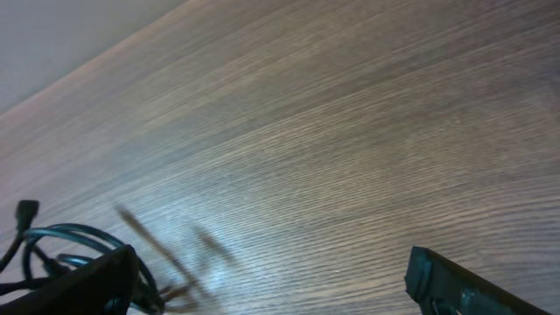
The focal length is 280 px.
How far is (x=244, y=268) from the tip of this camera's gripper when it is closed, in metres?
0.141

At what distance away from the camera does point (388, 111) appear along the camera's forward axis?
221 millimetres

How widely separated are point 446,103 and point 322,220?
125 millimetres

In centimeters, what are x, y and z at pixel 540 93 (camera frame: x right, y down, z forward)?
(17.4, -4.2, 18.5)

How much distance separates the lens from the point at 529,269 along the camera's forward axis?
15.8 centimetres

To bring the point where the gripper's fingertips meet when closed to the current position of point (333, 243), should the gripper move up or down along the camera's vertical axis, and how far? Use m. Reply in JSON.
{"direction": "down", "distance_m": 0.028}

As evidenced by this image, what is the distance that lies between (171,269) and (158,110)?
0.581ft

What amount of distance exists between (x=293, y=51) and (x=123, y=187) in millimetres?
230

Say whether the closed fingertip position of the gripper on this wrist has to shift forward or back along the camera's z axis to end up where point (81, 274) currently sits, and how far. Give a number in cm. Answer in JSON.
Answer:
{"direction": "back", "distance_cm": 2.5}

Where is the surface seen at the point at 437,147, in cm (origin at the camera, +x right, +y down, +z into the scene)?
(11.3, -0.7, 19.8)

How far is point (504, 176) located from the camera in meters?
0.177

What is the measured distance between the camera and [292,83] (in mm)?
266

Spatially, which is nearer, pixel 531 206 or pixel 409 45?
pixel 531 206

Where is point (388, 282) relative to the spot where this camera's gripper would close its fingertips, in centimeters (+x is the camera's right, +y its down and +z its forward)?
(7.3, 4.6, 8.8)

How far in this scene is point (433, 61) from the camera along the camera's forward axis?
0.722ft

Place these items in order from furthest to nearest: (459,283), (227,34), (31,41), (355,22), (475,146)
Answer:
(31,41) > (227,34) > (355,22) > (475,146) > (459,283)

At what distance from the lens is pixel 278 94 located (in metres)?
0.267

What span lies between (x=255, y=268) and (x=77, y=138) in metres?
0.312

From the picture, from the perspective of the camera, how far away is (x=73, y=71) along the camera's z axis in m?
0.437

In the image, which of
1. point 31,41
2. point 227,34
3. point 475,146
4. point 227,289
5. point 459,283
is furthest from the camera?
point 31,41

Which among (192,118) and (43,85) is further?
(43,85)

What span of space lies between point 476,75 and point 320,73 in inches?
4.69

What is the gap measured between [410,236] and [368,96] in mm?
112

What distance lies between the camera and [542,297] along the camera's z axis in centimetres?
15.3

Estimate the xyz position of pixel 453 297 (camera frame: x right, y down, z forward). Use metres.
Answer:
(0.047, 0.037, 0.074)

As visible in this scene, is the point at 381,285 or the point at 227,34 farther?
the point at 227,34

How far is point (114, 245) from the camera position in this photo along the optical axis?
0.903ft
